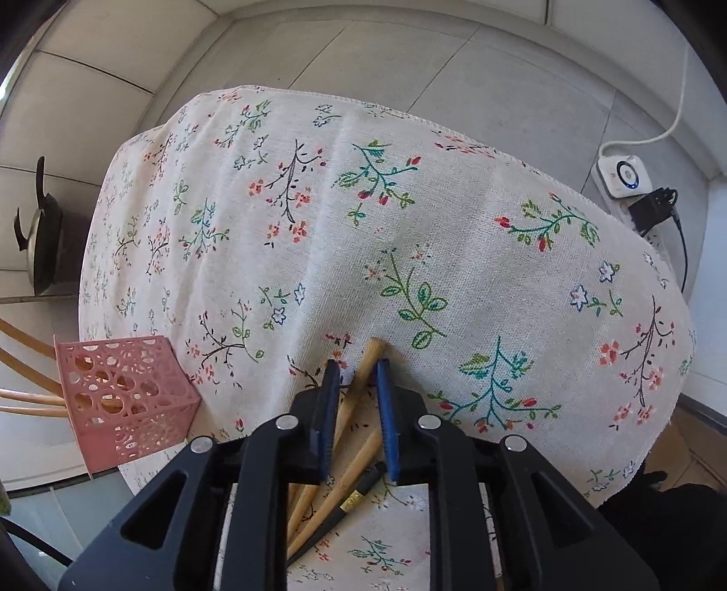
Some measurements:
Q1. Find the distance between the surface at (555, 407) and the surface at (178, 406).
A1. 21.7 cm.

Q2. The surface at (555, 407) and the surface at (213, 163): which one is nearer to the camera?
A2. The surface at (555, 407).

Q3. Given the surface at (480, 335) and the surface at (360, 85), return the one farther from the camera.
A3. The surface at (360, 85).

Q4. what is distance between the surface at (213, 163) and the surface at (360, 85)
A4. 40.4 cm.

